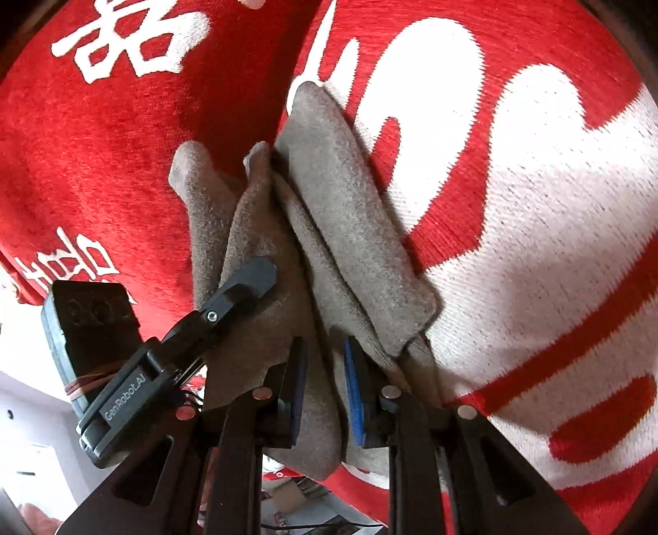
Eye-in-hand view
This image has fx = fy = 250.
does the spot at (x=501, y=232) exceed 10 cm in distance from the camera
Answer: No
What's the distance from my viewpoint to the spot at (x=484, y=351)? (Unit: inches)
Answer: Roughly 3.1 in
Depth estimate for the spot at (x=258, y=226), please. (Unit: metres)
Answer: Roughly 0.137 m
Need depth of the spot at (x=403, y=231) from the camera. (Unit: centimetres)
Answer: Roughly 10.4 cm
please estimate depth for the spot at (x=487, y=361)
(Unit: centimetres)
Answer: Roughly 7.7 cm
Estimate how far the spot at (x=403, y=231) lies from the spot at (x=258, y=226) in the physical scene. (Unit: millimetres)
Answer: Roughly 78 mm
